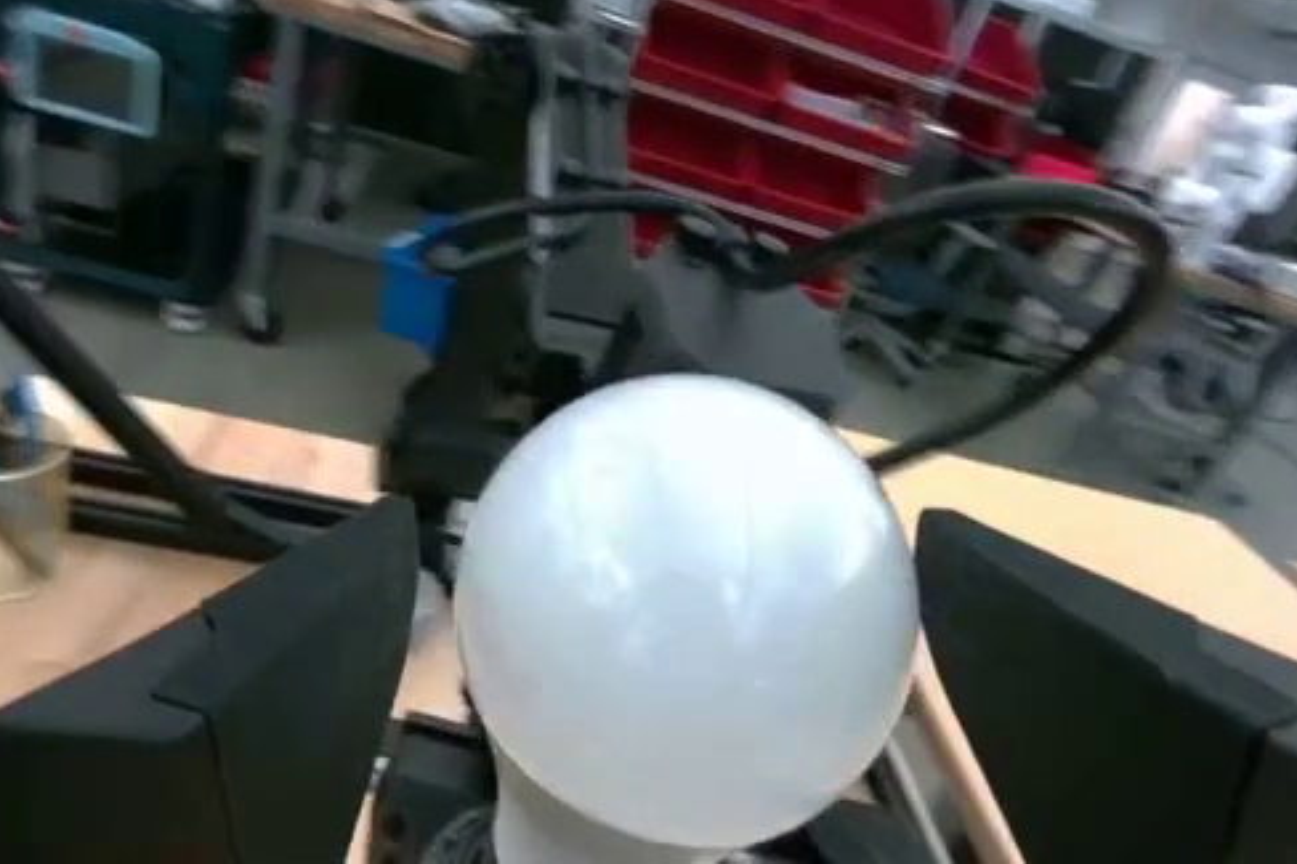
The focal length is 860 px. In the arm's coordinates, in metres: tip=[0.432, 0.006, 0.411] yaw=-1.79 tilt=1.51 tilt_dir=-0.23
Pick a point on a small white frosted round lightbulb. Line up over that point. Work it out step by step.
Small white frosted round lightbulb: pixel (689, 604)
Spot straight below the gripper: (672, 535)
Error right in the picture ≈ 0.001 m
Error up in the picture ≈ -0.015 m
Picture right, in the arm's axes = (cos(yaw), sin(yaw)) = (cos(-1.79), sin(-1.79)) = (-0.217, -0.976)
Picture up, in the arm's axes = (-sin(yaw), cos(yaw)) = (0.976, -0.217)
Move = error right × picture right + error up × picture up = 0.001 × (-0.217, -0.976) + (-0.015) × (0.976, -0.217) = (-0.015, 0.002) m
Goal = tip + move = (0.432, 0.006) + (-0.015, 0.002) = (0.417, 0.008) m
Distance to move = √((-0.015)² + 0.002²) = 0.015 m
Lined up to begin with (within 0.02 m)? 0.015 < 0.02, so yes
